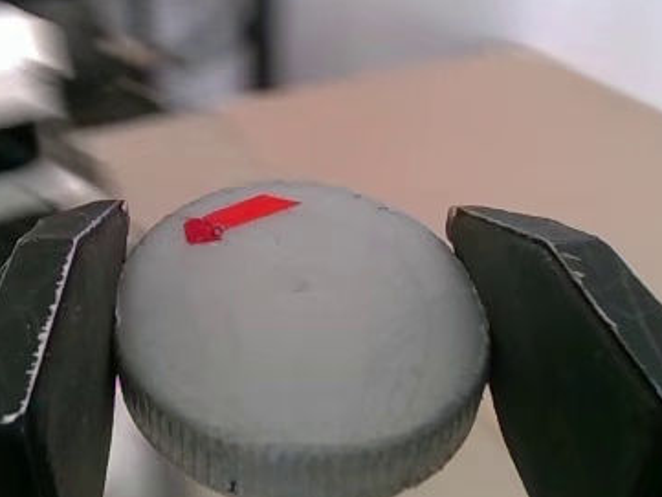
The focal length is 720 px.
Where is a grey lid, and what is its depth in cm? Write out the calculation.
Pixel: (303, 354)
Edges: (118, 345), (486, 345)
Span in pixels = 486 - 118 = 368 px
Physical span ≈ 4.3 cm
Distance from the camera = focal length * physical span / span in pixels = 720 * 4.3 / 368 = 8.4 cm
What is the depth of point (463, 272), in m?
0.09
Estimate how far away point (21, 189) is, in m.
0.21
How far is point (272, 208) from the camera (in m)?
0.10
